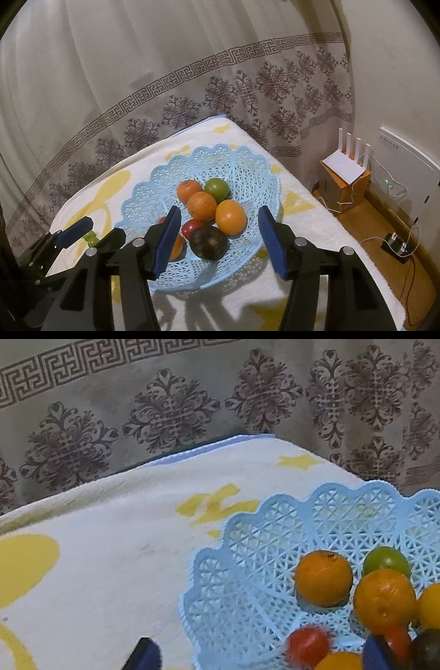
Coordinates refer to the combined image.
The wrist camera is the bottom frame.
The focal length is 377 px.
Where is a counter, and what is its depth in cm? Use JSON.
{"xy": [69, 582], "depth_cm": 29.9}
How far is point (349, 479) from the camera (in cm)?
38.8
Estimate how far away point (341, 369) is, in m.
0.484
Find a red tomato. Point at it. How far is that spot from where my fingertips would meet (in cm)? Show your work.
Where the fingertips would meet: at (261, 643), depth ≈ 13.1 cm
Red tomato: at (306, 647), depth ≈ 20.0 cm
Forward = object depth − fingertip depth = 20.0 − 13.1 = 6.9 cm
Right of the fingertips ≈ 2.5 cm
Down from the fingertips ≈ 2.1 cm
Distance = √(forward² + right² + down²) = √(6.9² + 2.5² + 2.1²) = 7.6 cm
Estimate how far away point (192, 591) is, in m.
0.196
